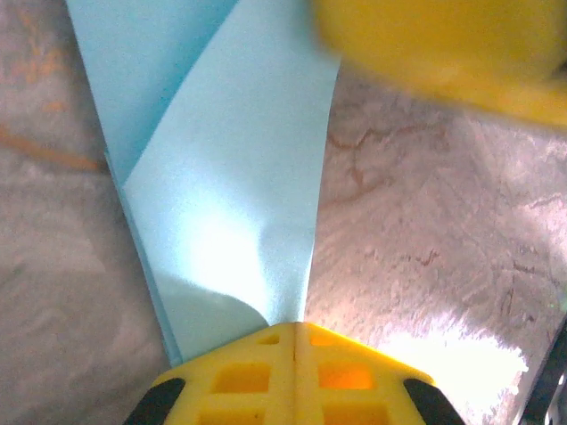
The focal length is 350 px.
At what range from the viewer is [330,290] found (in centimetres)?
10.5

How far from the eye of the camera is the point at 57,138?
0.061 meters

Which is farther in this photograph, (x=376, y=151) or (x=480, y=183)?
(x=480, y=183)

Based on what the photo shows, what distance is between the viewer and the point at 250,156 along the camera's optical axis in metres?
0.081

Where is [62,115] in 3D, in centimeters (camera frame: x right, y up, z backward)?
(-3.9, 1.7, -6.1)

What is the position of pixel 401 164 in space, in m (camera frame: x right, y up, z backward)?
(0.041, 0.017, -0.121)

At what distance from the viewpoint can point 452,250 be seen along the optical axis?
14.8 centimetres

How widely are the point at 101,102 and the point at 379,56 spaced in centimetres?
4.9

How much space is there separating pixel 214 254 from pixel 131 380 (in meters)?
0.030

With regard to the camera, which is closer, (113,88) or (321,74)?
(113,88)

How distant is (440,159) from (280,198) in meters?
0.082

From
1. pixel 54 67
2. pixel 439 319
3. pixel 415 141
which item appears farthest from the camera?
pixel 439 319

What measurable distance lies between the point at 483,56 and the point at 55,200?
7.0 centimetres

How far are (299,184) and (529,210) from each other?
175 mm

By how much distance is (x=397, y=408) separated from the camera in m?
0.055

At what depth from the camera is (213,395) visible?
5.9 cm

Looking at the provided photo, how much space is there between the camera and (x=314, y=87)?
3.64 inches

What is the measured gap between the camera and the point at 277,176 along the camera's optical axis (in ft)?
0.284

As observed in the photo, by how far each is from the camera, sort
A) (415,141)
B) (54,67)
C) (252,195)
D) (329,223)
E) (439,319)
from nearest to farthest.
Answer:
(54,67) < (252,195) < (329,223) < (415,141) < (439,319)

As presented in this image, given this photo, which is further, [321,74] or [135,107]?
[321,74]

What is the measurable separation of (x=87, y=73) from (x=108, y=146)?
13 millimetres

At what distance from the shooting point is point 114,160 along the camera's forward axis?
0.065 metres

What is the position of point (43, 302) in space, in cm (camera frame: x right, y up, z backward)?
(-4.2, -1.6, -6.1)
